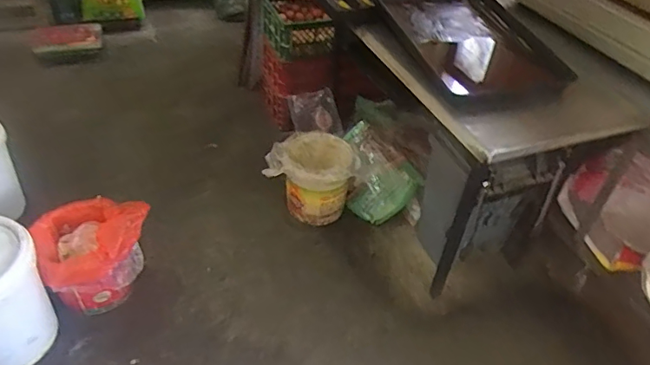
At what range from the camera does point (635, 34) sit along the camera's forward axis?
1674 millimetres

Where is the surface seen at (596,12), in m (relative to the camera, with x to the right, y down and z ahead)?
(0.974, -0.610, 1.771)

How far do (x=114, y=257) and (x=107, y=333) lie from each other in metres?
0.28

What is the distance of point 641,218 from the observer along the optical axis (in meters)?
1.78

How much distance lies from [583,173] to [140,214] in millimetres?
1524

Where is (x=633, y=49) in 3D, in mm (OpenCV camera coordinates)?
(1062, -456, 1694)

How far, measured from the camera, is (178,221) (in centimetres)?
197.0

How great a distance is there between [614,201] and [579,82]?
66.6 centimetres

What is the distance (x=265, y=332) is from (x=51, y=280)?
62.3cm

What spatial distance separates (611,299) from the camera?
163.0 centimetres

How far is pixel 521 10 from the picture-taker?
2.07m

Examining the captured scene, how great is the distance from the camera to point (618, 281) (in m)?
1.61

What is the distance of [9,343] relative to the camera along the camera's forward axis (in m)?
1.35

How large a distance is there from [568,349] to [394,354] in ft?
2.06

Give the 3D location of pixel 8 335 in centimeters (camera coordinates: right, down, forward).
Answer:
(-82.9, 40.0, 133.9)

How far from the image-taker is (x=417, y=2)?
67.15 inches

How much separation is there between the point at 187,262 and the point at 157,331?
312 millimetres

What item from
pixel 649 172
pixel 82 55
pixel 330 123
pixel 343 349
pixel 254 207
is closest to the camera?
pixel 343 349

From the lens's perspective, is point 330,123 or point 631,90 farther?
point 330,123

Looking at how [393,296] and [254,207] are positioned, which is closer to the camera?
[393,296]

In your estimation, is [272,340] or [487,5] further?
[487,5]

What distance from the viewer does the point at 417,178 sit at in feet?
6.56

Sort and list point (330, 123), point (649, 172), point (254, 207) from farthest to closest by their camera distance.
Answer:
1. point (330, 123)
2. point (254, 207)
3. point (649, 172)
